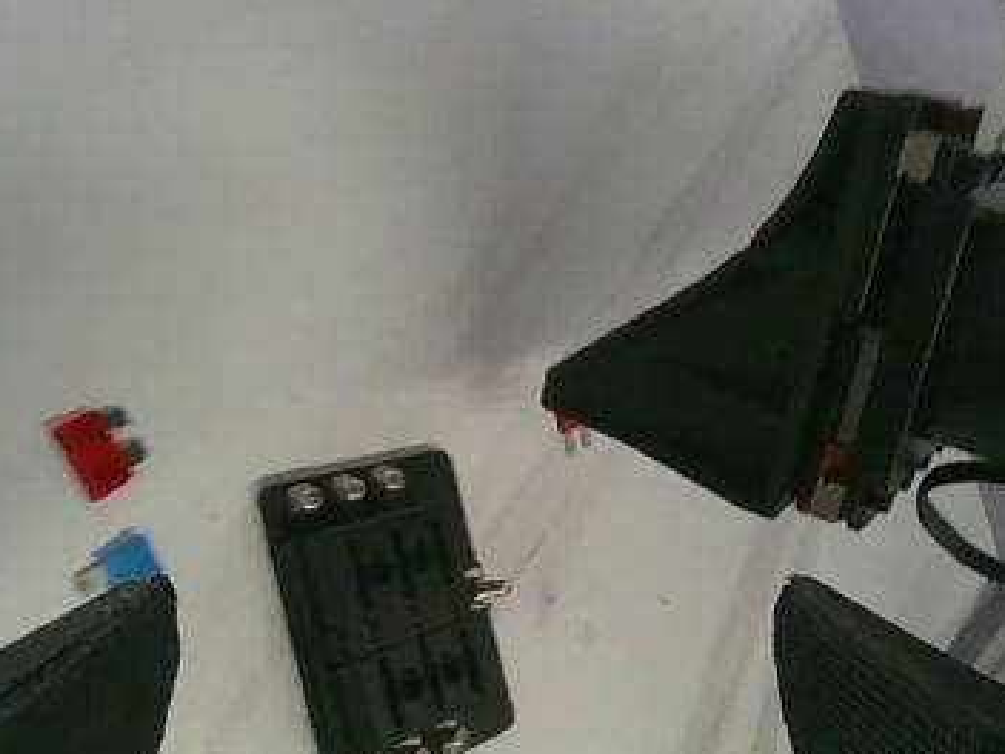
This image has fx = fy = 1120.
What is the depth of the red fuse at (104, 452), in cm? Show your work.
Actual span ≈ 1.9 cm
Edges: (81, 410), (123, 485)
Span in pixels = √((123 − 81)² + (485 − 410)²) = 86 px
Distance from the camera = focal length × actual span / span in pixels = 1120 × 1.9 / 86 = 24.7 cm
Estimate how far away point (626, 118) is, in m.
0.455
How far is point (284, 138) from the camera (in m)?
0.316
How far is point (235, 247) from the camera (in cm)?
29.6
